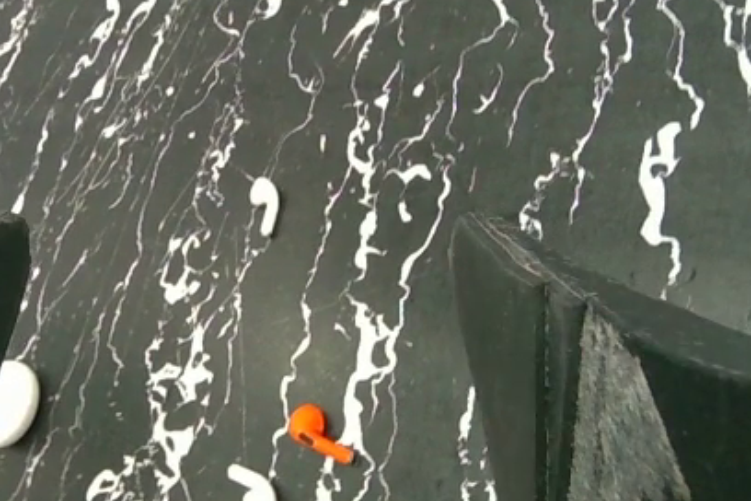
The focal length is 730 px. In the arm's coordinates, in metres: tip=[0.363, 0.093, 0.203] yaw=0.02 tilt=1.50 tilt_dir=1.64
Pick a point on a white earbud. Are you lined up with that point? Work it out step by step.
White earbud: pixel (262, 496)
Where the gripper would land, going straight down: (525, 414)
Error right in the image ≈ -0.121 m
Error up in the image ≈ -0.017 m
Image right, in the arm's axes = (cos(yaw), sin(yaw)) = (cos(0.02), sin(0.02)) = (1.000, 0.020)
Image up, in the arm's axes = (-sin(yaw), cos(yaw)) = (-0.020, 1.000)
Move = error right * image right + error up * image up = -0.121 * (1.000, 0.020) + (-0.017) * (-0.020, 1.000) = (-0.121, -0.019) m
Target = tip + move = (0.363, 0.093) + (-0.121, -0.019) = (0.242, 0.074) m
Length of the move = sqrt((-0.121)^2 + (-0.019)^2) = 0.122 m
Lined up (within 0.02 m)? 0.122 >= 0.02, so no
